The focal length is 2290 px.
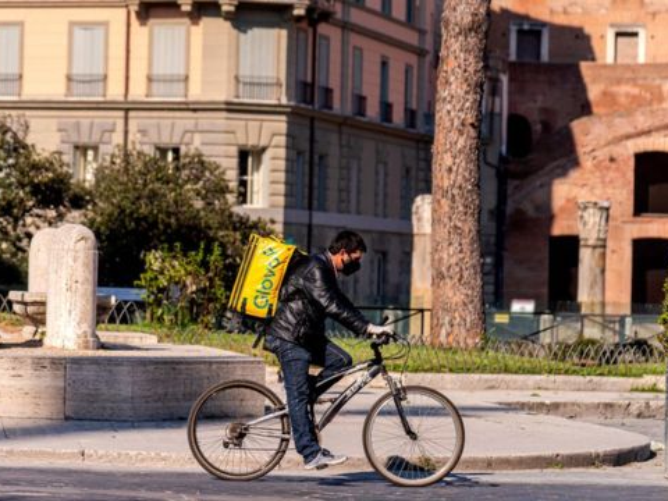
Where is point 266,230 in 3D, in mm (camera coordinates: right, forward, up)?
(-1414, 48053, 423)

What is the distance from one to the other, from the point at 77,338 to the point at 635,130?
4748cm

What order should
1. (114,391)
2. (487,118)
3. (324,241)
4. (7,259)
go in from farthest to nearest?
(487,118)
(324,241)
(7,259)
(114,391)

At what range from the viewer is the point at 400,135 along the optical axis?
212 ft

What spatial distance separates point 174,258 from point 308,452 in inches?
758

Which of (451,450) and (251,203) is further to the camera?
(251,203)

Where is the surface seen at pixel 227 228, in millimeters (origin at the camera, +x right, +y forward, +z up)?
(-2267, 48845, 459)

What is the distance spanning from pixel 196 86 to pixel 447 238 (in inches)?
1036

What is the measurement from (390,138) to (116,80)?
985 cm

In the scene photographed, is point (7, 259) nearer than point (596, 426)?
No

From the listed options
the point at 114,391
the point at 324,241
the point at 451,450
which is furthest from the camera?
the point at 324,241

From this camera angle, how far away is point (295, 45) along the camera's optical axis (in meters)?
57.7

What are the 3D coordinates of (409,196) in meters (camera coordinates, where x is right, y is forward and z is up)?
(2.16, 65.23, 1.53)

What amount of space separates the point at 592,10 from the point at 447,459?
2554 inches

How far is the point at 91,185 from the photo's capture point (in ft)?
168

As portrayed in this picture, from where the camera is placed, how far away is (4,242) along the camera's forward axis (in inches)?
1951

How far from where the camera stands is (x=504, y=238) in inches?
2707

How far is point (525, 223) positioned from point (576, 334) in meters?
29.8

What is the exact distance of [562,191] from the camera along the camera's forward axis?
2659 inches

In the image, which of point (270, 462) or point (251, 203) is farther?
point (251, 203)

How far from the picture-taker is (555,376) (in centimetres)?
2886

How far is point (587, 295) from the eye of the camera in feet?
192

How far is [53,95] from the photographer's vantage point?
57219 mm
